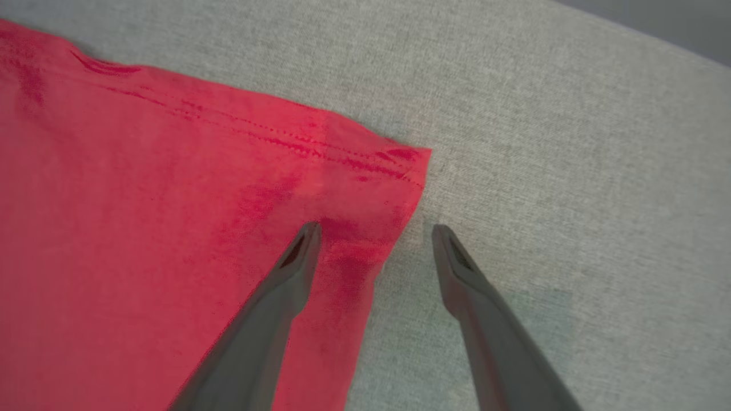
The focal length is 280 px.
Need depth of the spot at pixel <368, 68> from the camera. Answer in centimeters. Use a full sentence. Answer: The distance between the lens and the spot at pixel <368, 68> is 13.1 cm.
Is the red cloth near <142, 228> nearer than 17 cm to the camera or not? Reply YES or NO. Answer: YES
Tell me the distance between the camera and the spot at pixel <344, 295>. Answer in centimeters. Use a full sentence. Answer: The camera sees the spot at pixel <344, 295> at a depth of 13.2 cm.
